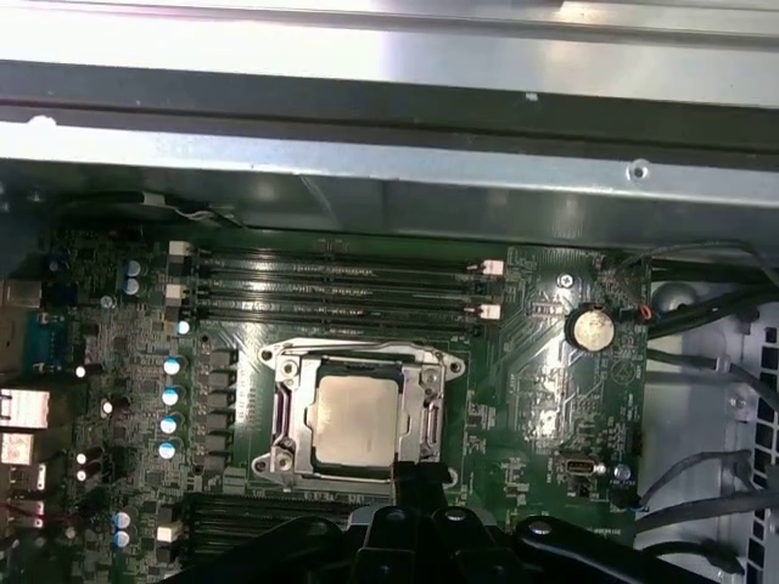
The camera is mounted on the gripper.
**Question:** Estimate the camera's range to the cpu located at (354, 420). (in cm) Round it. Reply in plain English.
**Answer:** From where the picture was taken, the cpu located at (354, 420) is about 24 centimetres away.

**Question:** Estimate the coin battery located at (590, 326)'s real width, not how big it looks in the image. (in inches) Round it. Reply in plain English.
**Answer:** The coin battery located at (590, 326) is approximately 1 inch in width.

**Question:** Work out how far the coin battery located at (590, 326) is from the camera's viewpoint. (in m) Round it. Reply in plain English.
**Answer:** From where the picture was taken, the coin battery located at (590, 326) is about 0.24 metres away.

